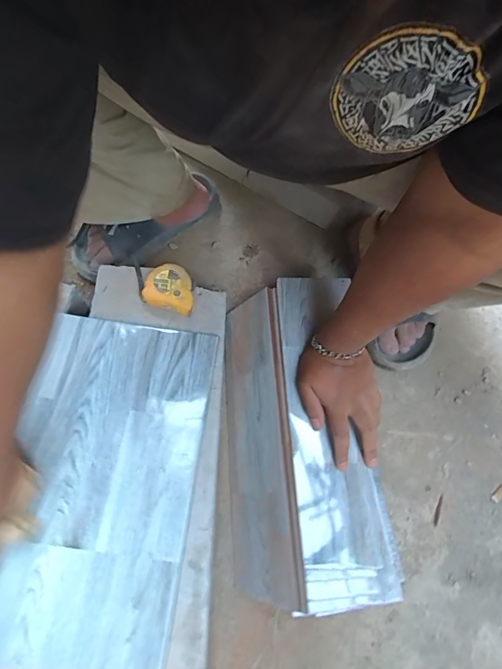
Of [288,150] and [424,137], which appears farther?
[288,150]

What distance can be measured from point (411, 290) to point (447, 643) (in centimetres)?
48.1

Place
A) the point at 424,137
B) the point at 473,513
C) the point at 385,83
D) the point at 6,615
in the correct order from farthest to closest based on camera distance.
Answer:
the point at 473,513, the point at 6,615, the point at 424,137, the point at 385,83

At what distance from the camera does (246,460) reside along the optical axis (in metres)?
0.51

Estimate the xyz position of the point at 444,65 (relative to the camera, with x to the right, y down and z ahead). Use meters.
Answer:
(0.091, -0.126, 0.173)

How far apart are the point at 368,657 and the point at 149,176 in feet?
2.40

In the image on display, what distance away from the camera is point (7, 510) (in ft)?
1.34

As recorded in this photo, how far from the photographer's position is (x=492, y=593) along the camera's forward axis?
0.51m

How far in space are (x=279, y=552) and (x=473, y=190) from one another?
41.2 cm

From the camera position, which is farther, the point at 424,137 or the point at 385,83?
the point at 424,137

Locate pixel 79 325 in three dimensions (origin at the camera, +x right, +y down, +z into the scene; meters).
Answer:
(-0.243, -0.013, 0.524)

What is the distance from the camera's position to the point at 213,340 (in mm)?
532

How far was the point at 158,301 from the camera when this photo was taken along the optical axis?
0.53 meters

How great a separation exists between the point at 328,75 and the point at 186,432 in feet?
1.33

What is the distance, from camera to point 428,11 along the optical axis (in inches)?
6.31

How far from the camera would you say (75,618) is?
401mm

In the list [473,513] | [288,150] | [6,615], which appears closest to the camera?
[288,150]

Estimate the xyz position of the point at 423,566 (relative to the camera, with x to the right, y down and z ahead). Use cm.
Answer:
(24.1, 32.4, 51.5)

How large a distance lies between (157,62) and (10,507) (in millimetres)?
456

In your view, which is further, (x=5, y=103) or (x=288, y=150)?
(x=288, y=150)

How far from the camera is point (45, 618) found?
401mm

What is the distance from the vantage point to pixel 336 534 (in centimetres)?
46.1

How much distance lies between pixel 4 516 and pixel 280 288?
452mm
